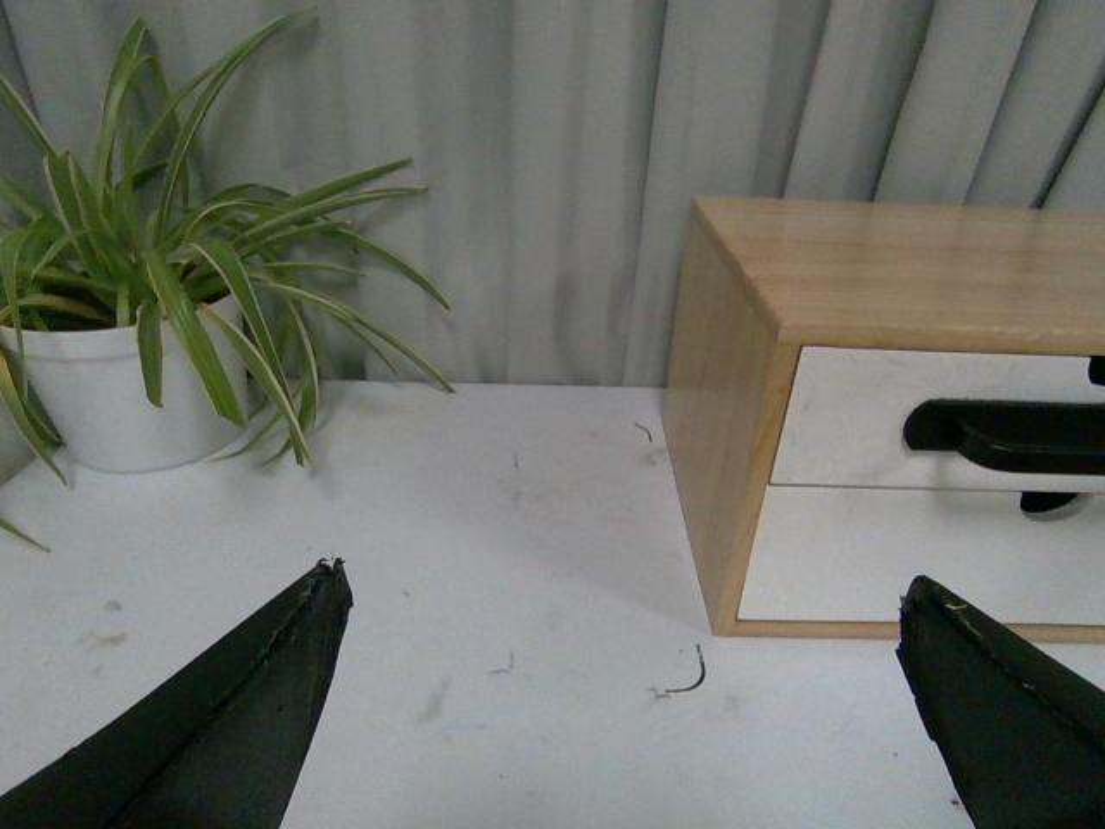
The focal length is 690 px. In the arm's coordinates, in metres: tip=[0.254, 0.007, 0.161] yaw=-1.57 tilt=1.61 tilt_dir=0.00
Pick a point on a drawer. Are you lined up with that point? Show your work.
Drawer: pixel (865, 423)
Going straight down, the gripper lands: below the picture
Error right in the picture ≈ 0.153 m
Error up in the picture ≈ 0.223 m
Picture right, in the arm's axes = (cos(yaw), sin(yaw)) = (cos(-1.57), sin(-1.57)) = (0.001, -1.000)
Picture up, in the arm's axes = (-sin(yaw), cos(yaw)) = (1.000, 0.001)
Move = error right × picture right + error up × picture up = 0.153 × (0.001, -1.000) + 0.223 × (1.000, 0.001) = (0.223, -0.153) m
Goal = tip + move = (0.254, 0.007) + (0.223, -0.153) = (0.477, -0.146) m
Distance to move = √(0.223² + (-0.153)²) = 0.270 m
Lined up (within 0.02 m)? 0.270 ≥ 0.02, so no
